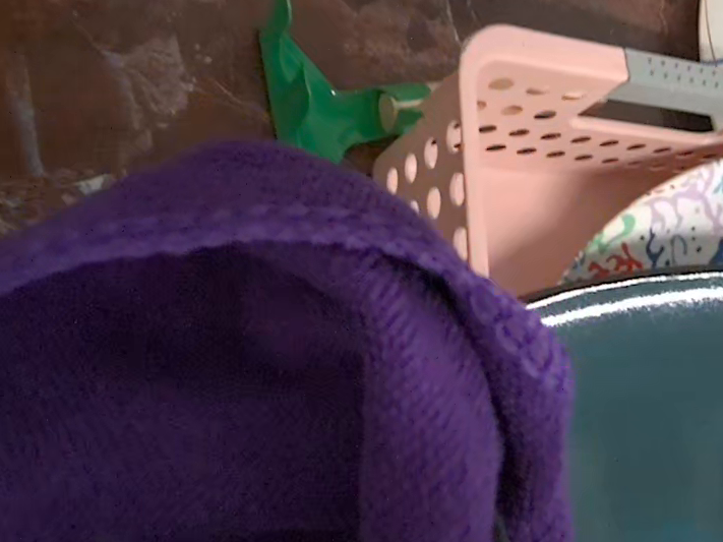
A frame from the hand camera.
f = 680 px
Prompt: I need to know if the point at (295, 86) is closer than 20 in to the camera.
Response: yes

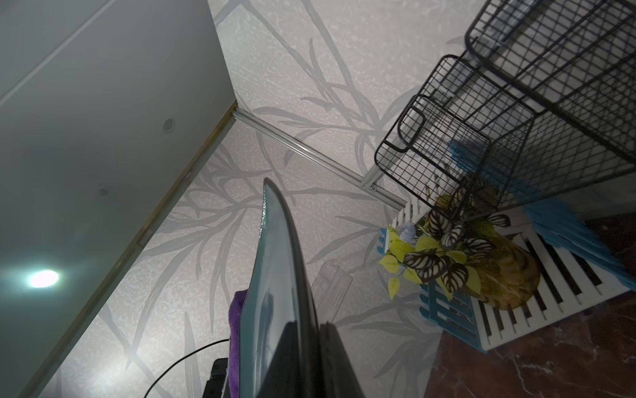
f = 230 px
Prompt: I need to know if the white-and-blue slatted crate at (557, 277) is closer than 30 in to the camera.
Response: yes

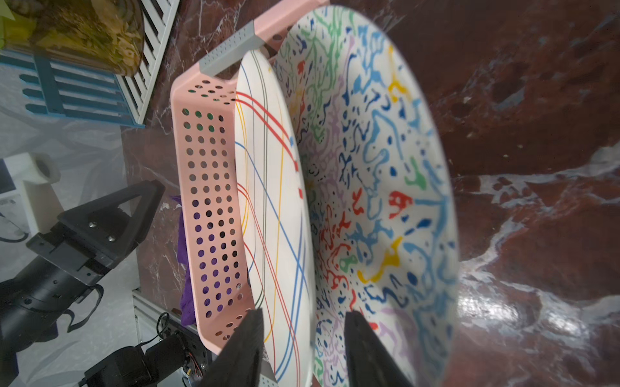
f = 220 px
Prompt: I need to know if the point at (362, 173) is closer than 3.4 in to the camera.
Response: no

